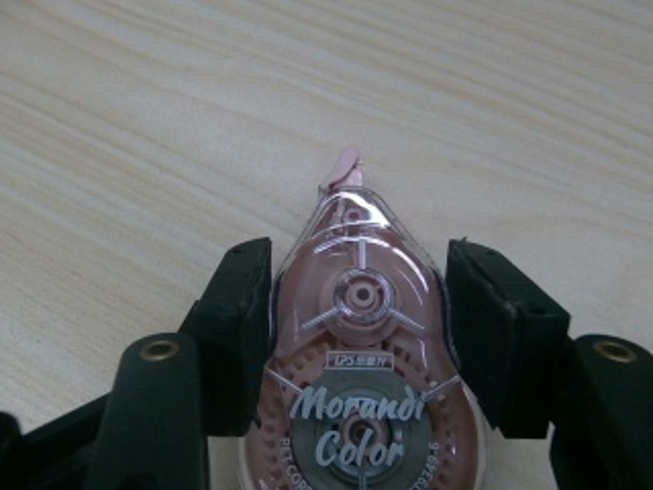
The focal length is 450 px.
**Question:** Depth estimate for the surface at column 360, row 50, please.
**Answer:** It's about 152 millimeters away.

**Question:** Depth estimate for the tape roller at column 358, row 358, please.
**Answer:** It's about 79 millimeters away.

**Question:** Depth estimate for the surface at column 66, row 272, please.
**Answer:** It's about 118 millimeters away.

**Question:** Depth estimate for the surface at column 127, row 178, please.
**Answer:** It's about 129 millimeters away.

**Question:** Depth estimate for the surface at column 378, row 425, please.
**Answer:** It's about 75 millimeters away.

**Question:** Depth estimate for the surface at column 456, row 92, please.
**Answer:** It's about 146 millimeters away.

